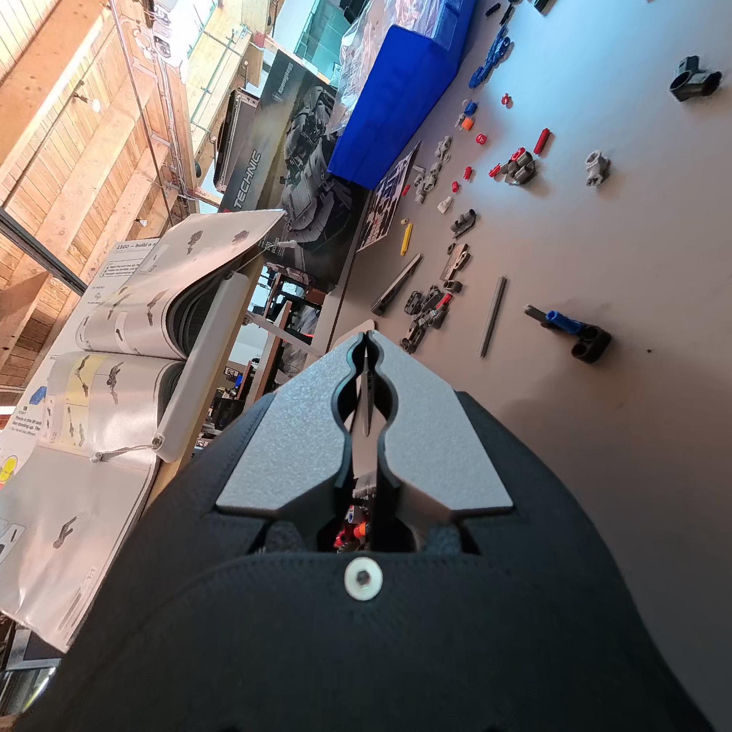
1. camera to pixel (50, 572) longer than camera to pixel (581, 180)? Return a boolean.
true
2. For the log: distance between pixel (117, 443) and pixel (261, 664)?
approximately 0.362 meters
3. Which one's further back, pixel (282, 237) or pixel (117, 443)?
pixel (282, 237)
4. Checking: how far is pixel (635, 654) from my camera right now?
approximately 0.045 meters
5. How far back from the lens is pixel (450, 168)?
approximately 0.338 meters
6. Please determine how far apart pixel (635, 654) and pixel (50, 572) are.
approximately 0.421 meters
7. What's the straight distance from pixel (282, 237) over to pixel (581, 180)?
approximately 0.561 meters
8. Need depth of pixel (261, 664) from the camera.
approximately 0.041 meters
